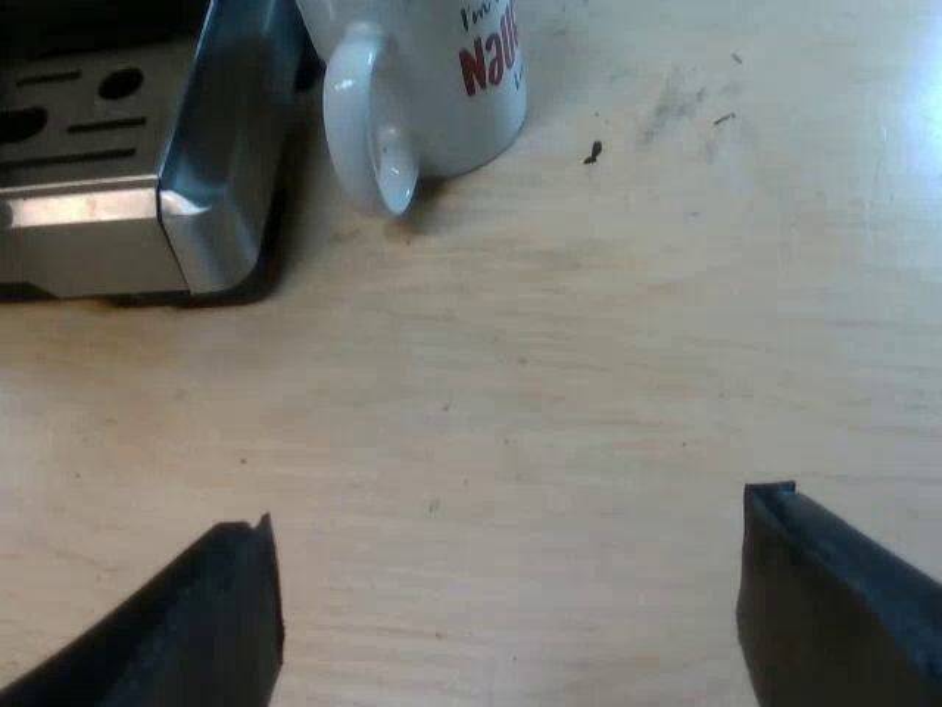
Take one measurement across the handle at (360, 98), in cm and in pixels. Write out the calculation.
Actual size ≈ 6.5 cm
Edge pixels: (346, 36), (386, 214)
Apparent size = sqrt((386 - 346)^2 + (214 - 36)^2) = 182 px
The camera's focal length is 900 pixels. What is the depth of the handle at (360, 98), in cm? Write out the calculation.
Distance from the camera = focal length * actual size / apparent size = 900 * 6.5 / 182 = 32.1 cm
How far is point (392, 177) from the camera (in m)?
0.357
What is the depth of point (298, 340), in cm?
35.5
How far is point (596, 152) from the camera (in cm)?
38.1
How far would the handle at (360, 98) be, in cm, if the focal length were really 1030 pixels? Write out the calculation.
Distance from the camera = focal length * actual size / apparent size = 1030 * 6.5 / 182 = 36.8 cm
